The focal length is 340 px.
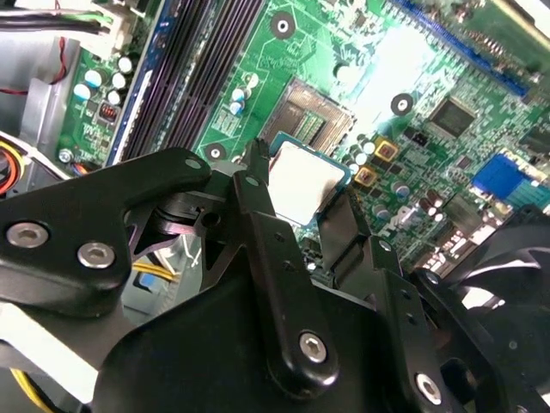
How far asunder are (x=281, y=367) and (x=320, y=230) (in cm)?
9.8

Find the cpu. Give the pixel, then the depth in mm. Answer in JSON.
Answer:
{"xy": [296, 181], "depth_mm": 148}

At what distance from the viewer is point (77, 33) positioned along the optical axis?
0.431 ft

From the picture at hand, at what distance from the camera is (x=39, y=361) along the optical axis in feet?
0.20

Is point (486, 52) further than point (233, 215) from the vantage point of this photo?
Yes

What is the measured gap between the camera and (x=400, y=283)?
0.325 feet

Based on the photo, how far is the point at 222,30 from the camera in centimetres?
16.2

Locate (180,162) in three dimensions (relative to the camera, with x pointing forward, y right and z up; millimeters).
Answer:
(104, -29, 13)

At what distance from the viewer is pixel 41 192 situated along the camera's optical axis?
2.80 inches

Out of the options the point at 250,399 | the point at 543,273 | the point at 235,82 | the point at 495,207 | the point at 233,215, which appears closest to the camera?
the point at 250,399

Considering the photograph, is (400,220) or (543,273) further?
(400,220)

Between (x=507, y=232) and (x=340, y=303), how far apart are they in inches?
4.58

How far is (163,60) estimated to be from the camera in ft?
0.53

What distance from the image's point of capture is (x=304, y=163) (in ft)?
0.47

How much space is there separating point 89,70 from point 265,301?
0.510ft

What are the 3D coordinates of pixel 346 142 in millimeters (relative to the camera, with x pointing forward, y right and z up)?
(190, 40, 35)

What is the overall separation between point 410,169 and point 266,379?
17.1cm

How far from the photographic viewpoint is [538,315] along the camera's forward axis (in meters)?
0.13
